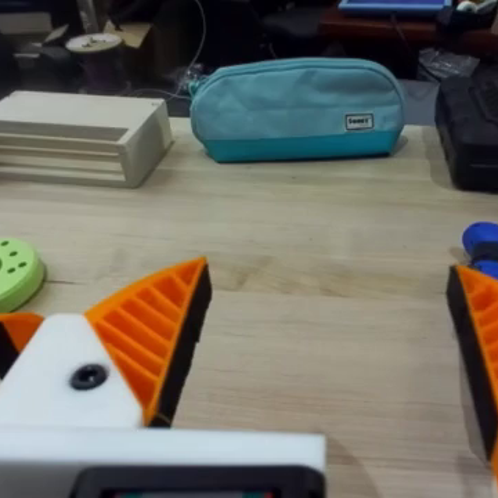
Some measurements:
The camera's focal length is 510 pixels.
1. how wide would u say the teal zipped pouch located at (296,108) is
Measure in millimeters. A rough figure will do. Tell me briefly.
Around 108 millimeters across.
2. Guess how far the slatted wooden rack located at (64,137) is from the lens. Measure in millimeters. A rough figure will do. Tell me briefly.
Looks like 528 millimeters.
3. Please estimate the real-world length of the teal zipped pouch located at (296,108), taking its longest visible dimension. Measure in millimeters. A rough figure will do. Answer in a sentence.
I'd put the teal zipped pouch located at (296,108) at 239 millimeters.
